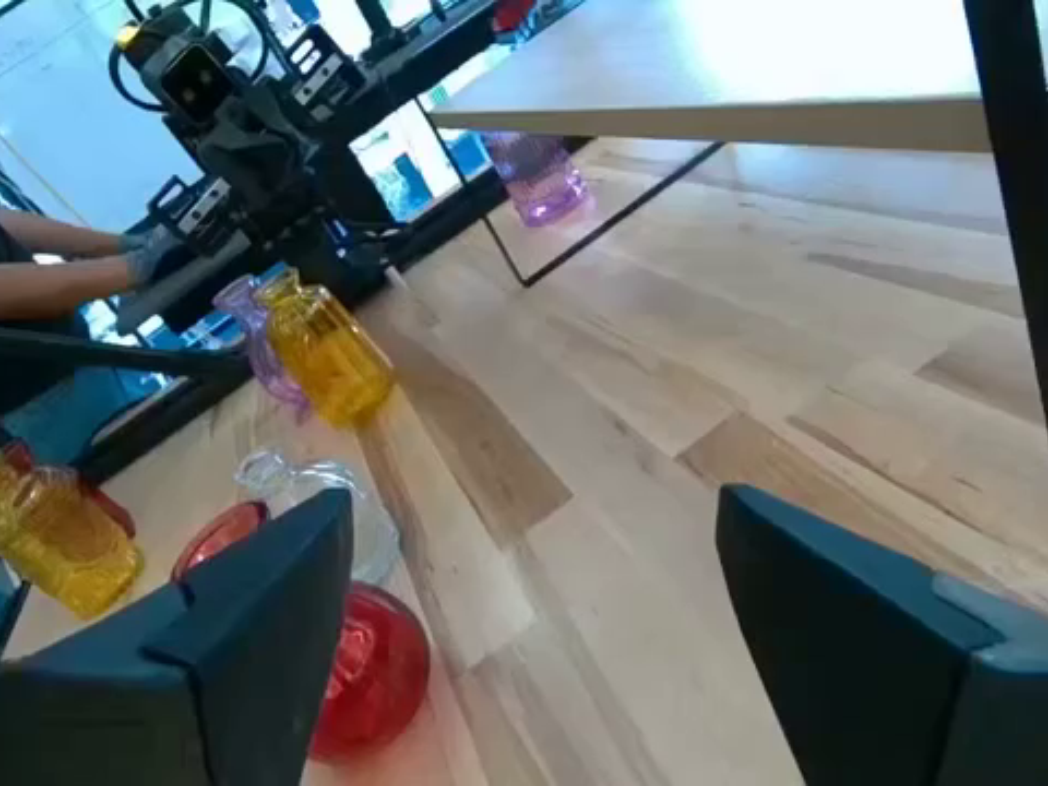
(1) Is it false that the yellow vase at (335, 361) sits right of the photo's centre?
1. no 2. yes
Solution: 2
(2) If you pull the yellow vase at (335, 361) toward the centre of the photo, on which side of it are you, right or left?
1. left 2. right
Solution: 2
